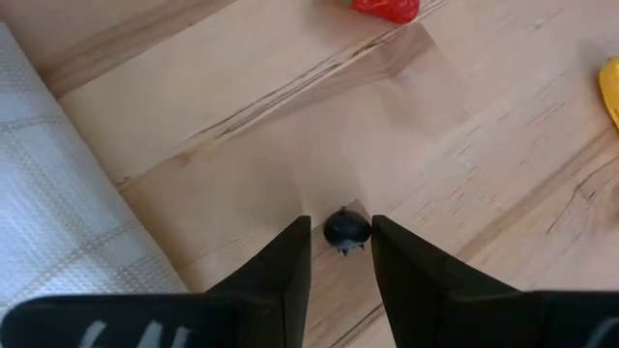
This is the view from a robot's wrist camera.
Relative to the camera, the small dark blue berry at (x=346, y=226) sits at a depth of 0.11 metres.
